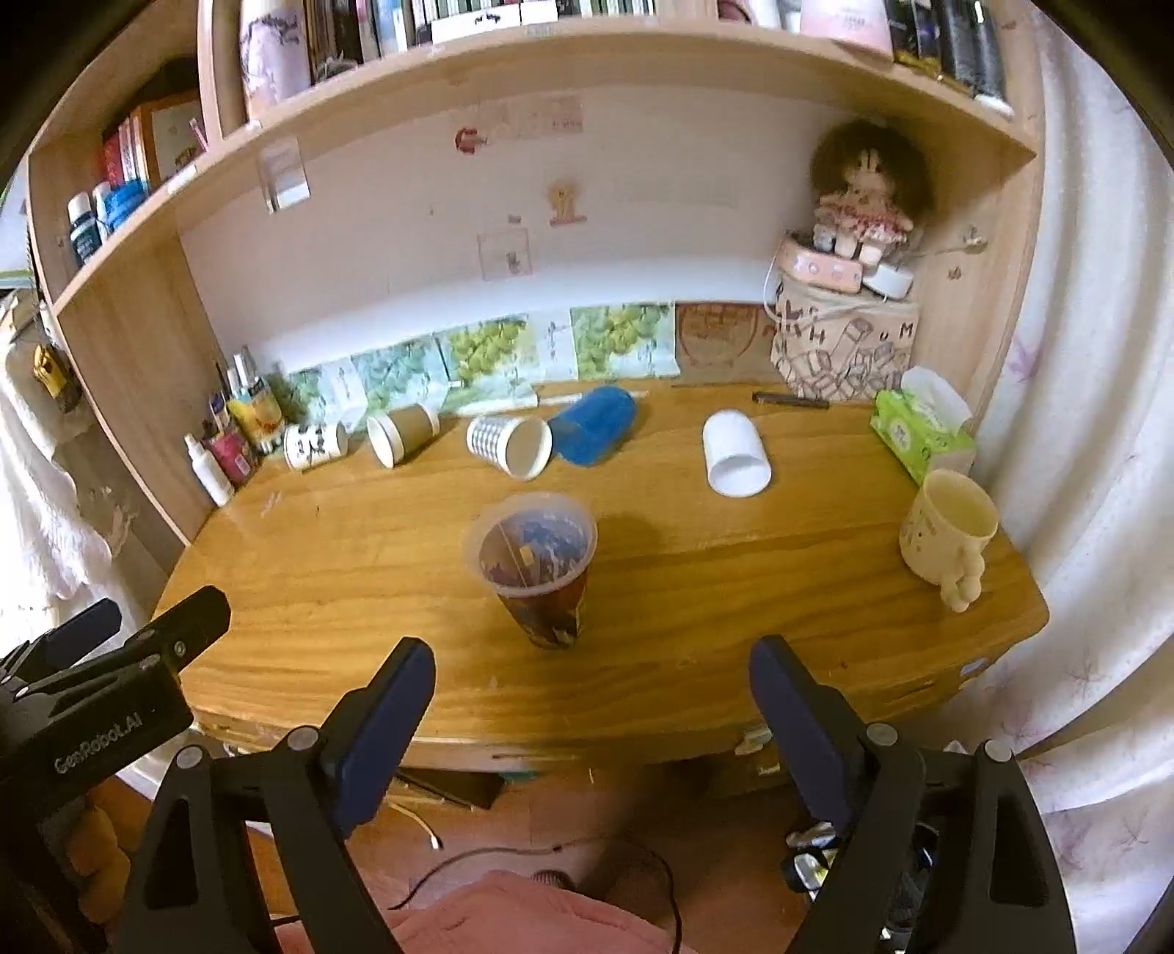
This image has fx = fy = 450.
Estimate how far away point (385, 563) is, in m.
0.44
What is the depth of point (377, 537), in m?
0.47
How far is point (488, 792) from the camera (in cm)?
84.9
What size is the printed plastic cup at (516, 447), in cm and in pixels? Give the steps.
Real size ≈ 9.9 cm
Edges: (467, 446), (551, 449)
Size in pixels = sqrt((551 - 467)^2 + (449 - 446)^2) = 84 px
